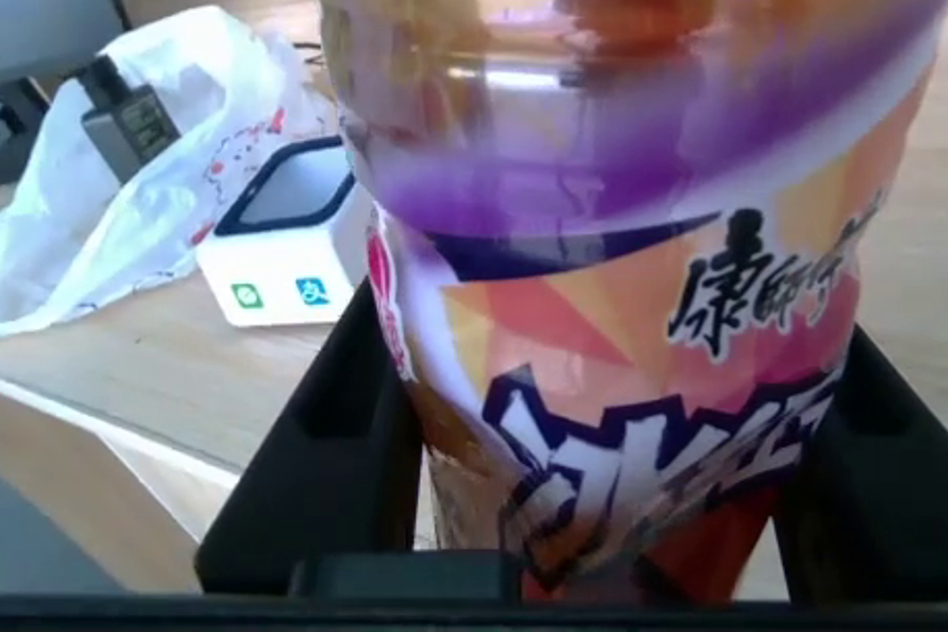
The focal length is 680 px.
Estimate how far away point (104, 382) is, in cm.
41.0
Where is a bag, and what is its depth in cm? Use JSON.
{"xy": [19, 280], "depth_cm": 52.9}
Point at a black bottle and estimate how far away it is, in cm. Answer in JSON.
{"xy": [129, 125], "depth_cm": 57.2}
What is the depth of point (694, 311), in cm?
6.6
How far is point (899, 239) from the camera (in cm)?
31.7
